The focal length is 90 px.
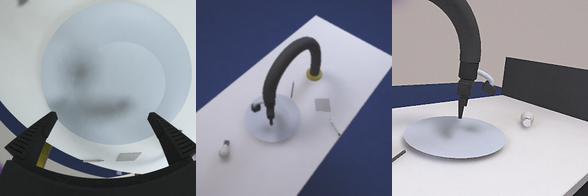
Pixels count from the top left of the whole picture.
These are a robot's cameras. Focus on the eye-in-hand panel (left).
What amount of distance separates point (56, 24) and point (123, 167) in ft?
1.762

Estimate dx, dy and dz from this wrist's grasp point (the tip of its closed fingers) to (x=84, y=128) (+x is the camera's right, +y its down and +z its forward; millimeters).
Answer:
(-32, 46, 97)

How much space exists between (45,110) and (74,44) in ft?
0.512

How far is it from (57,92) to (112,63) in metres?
0.098

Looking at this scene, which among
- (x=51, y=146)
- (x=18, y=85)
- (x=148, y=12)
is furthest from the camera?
(x=51, y=146)

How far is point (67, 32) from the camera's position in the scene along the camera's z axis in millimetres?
92

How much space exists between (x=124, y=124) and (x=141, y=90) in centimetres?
7.9

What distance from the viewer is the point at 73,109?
16.1cm

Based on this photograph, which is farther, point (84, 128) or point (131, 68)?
point (84, 128)

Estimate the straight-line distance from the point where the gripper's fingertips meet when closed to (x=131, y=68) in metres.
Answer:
0.080

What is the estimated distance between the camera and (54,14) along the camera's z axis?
86 millimetres

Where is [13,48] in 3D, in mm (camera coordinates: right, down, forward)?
(-179, -101, 113)

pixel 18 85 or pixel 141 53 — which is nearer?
pixel 141 53

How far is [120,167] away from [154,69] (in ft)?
1.488

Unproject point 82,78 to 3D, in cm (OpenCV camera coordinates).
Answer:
(-2.3, -2.9, 13.3)

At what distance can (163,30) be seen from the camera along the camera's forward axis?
0.074m

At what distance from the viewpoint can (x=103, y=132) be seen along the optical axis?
18.3cm

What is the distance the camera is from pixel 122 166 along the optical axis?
334 millimetres

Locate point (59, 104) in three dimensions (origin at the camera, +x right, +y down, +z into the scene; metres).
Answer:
(-0.068, 0.011, 0.153)

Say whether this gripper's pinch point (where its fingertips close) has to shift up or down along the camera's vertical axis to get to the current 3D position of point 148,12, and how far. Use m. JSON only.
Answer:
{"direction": "up", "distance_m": 0.125}

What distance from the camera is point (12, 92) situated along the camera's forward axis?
170 mm

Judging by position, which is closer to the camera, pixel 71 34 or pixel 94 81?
pixel 71 34

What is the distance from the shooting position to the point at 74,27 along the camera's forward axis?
0.088 m

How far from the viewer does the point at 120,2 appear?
6.4 cm

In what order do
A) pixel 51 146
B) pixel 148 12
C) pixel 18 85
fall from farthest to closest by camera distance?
pixel 51 146
pixel 18 85
pixel 148 12

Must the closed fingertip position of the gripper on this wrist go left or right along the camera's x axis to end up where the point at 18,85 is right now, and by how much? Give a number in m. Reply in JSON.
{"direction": "left", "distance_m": 0.194}

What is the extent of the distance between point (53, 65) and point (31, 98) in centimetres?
11.3
